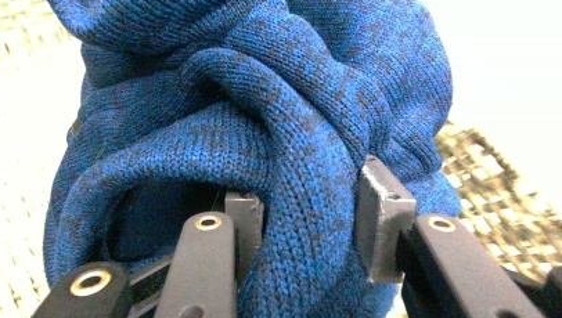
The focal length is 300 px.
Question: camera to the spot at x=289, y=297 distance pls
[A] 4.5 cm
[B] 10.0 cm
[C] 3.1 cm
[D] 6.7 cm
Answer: [D] 6.7 cm

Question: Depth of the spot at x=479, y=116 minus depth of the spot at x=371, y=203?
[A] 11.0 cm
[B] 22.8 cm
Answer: [B] 22.8 cm

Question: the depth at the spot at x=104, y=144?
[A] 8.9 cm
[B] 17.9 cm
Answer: [A] 8.9 cm

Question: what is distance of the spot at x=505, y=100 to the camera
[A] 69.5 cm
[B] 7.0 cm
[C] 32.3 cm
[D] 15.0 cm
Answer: [C] 32.3 cm

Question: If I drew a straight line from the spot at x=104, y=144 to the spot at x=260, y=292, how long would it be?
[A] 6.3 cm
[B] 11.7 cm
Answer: [A] 6.3 cm

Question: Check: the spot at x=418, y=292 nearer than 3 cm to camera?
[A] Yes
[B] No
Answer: [B] No

